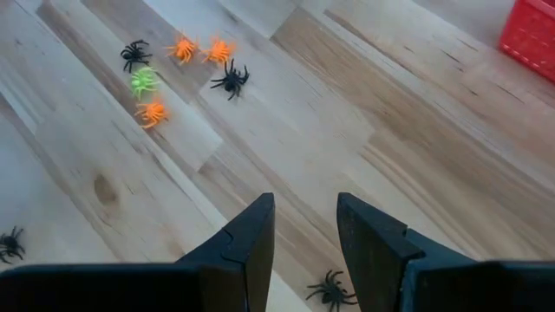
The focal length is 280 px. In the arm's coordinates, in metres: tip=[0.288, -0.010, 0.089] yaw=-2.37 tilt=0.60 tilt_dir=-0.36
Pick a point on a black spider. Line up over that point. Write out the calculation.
Black spider: at (334, 295)
Going straight down, the gripper lands at: (337, 206)
Offset right in the picture ≈ -0.003 m
Offset up in the picture ≈ -0.062 m
Picture right, in the arm's axes = (cos(yaw), sin(yaw)) = (cos(-2.37), sin(-2.37)) = (-0.717, -0.697)
Picture up, in the arm's axes = (-sin(yaw), cos(yaw)) = (0.697, -0.717)
Move = offset right * picture right + offset up * picture up = -0.003 * (-0.717, -0.697) + (-0.062) * (0.697, -0.717) = (-0.041, 0.047) m
New position = tip + move = (0.288, -0.010) + (-0.041, 0.047) = (0.247, 0.037) m
Distance to move = sqrt((-0.041)^2 + 0.047^2) = 0.062 m
Lined up before moving (within 0.02 m)? 0.062 >= 0.02, so no
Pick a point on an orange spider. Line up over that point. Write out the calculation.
Orange spider: at (153, 112)
Going straight down, the gripper lands at: (337, 206)
Offset right in the picture ≈ -0.160 m
Offset up in the picture ≈ 0.083 m
Picture right, in the arm's axes = (cos(yaw), sin(yaw)) = (cos(-2.37), sin(-2.37)) = (-0.717, -0.697)
Picture up, in the arm's axes = (-sin(yaw), cos(yaw)) = (0.697, -0.717)
Move = offset right * picture right + offset up * picture up = -0.160 * (-0.717, -0.697) + 0.083 * (0.697, -0.717) = (0.173, 0.052) m
New position = tip + move = (0.288, -0.010) + (0.173, 0.052) = (0.461, 0.042) m
Distance to move = sqrt(0.173^2 + 0.052^2) = 0.181 m
Lined up before moving (within 0.02 m)? 0.181 >= 0.02, so no
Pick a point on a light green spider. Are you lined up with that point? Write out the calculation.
Light green spider: at (143, 81)
Going straight down, the gripper lands at: (337, 206)
Offset right in the picture ≈ -0.174 m
Offset up in the picture ≈ 0.114 m
Picture right, in the arm's axes = (cos(yaw), sin(yaw)) = (cos(-2.37), sin(-2.37)) = (-0.717, -0.697)
Picture up, in the arm's axes = (-sin(yaw), cos(yaw)) = (0.697, -0.717)
Move = offset right * picture right + offset up * picture up = -0.174 * (-0.717, -0.697) + 0.114 * (0.697, -0.717) = (0.204, 0.040) m
New position = tip + move = (0.288, -0.010) + (0.204, 0.040) = (0.492, 0.030) m
Distance to move = sqrt(0.204^2 + 0.040^2) = 0.208 m
Lined up (within 0.02 m)? 0.208 >= 0.02, so no
